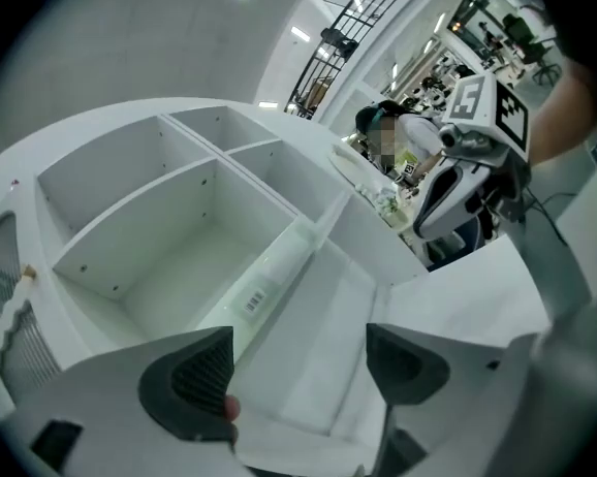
Need depth of the spot at [171, 324] from the camera. (Unit: m) A rough figure will do. Reply in plain English.
The spot at [171, 324] sits 0.30 m from the camera.
What is the depth value of the spot at [348, 356]? (Unit: m) A rough figure will do. Reply in plain English.
The range from the camera to the spot at [348, 356] is 0.47 m.
What's the depth of the spot at [281, 298] in this frame? (Unit: m) A rough figure will do. Reply in plain English.
The camera is separated from the spot at [281, 298] by 0.20 m.
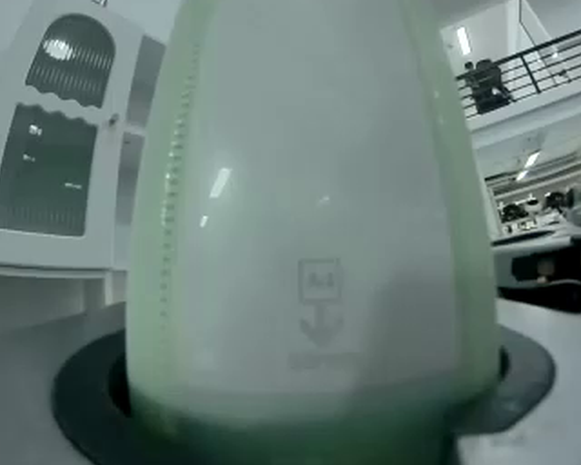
Need depth of the spot at [324, 102] from the camera. (Unit: m) A rough figure will do. Reply in plain English.
The spot at [324, 102] sits 0.07 m from the camera.
What is the depth value of the spot at [265, 271]? (Unit: m) A rough figure will do. Reply in plain English.
The range from the camera to the spot at [265, 271] is 0.07 m.
What's the depth of the spot at [327, 202] in this frame? (Unit: m) A rough figure will do. Reply in plain English.
The camera is separated from the spot at [327, 202] by 0.07 m.
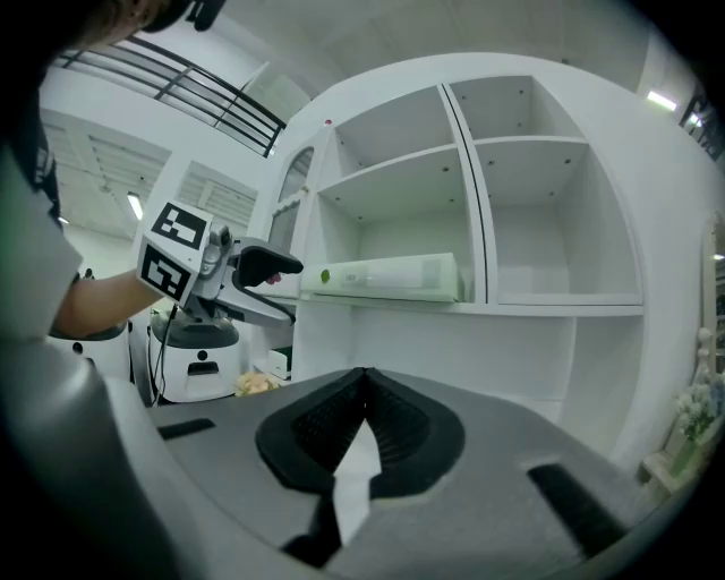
Need depth of the spot at [372, 355] from the camera. (Unit: m) A rough figure will do. Reply in plain English.
The spot at [372, 355] sits 0.57 m from the camera.
What is the depth value of the spot at [265, 161]? (Unit: m) A rough figure will do. Reply in plain English.
The range from the camera to the spot at [265, 161] is 1.60 m.
What's the depth of the spot at [316, 222] in this frame? (Unit: m) A rough figure will do. Reply in plain English.
The camera is separated from the spot at [316, 222] by 0.47 m.
